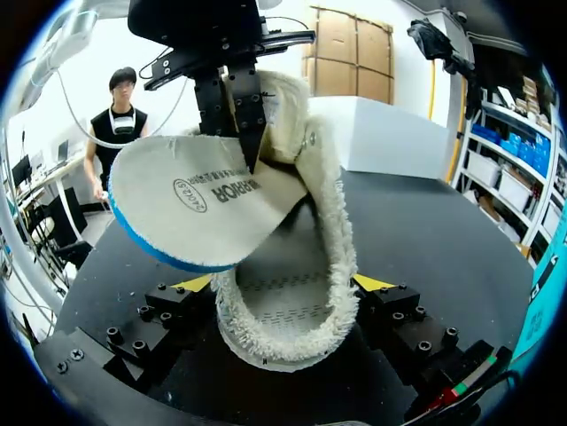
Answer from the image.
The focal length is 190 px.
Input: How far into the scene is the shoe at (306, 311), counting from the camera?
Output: The shoe at (306, 311) sits about 9.4 centimetres away.
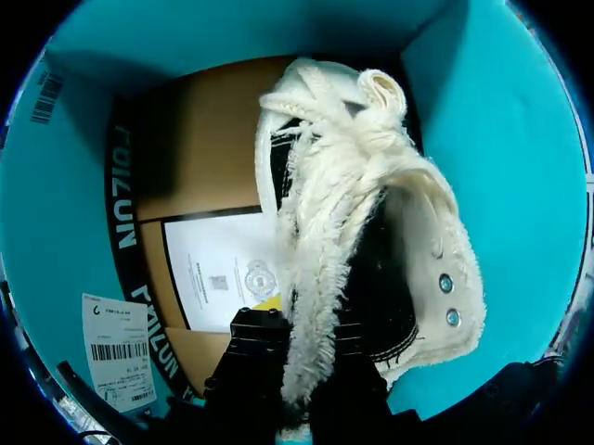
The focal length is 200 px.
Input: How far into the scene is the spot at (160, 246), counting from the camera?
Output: The spot at (160, 246) sits about 14.9 centimetres away.
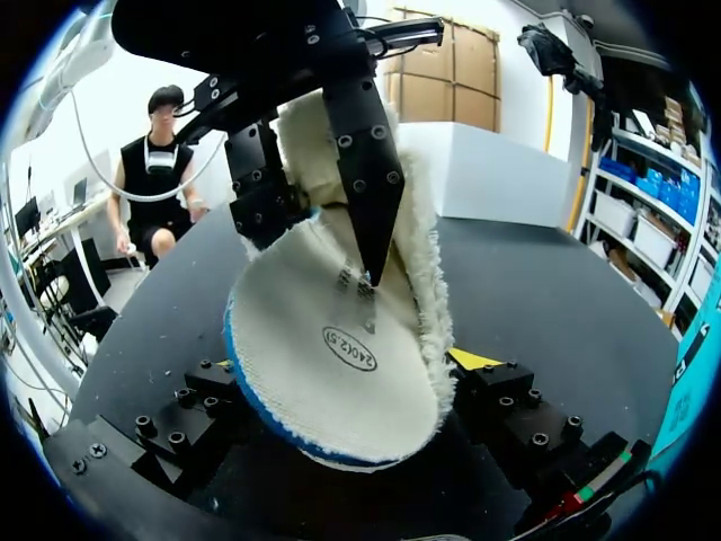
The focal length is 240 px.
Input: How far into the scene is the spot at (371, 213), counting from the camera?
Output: The spot at (371, 213) sits about 8.7 centimetres away.
